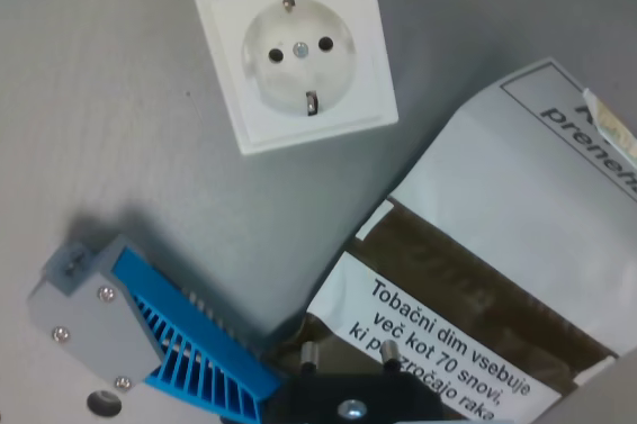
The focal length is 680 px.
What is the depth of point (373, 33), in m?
0.235
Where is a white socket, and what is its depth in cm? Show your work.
Location: (297, 48)
Edges: (216, 69), (383, 35)
Apparent size = sqrt((383 - 216)^2 + (69 - 35)^2) = 170 px
Real size ≈ 5.9 cm
Depth = focal length * real size / apparent size = 680 * 5.9 / 170 = 23.6 cm
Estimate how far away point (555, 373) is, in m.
0.352
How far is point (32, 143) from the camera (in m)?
0.303
